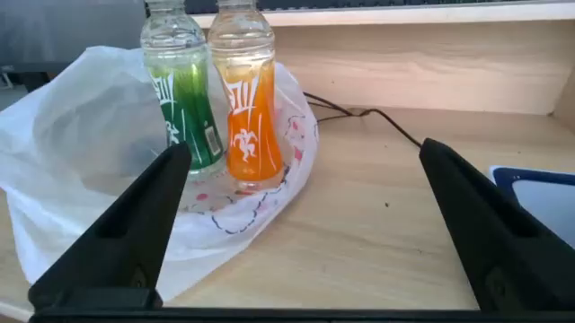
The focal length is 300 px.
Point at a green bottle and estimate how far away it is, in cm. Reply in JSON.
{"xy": [184, 99], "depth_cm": 33.0}
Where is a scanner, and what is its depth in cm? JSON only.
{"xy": [539, 194], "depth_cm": 23.8}
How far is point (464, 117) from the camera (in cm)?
53.7
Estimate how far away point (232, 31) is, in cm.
26.8
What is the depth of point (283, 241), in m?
0.29
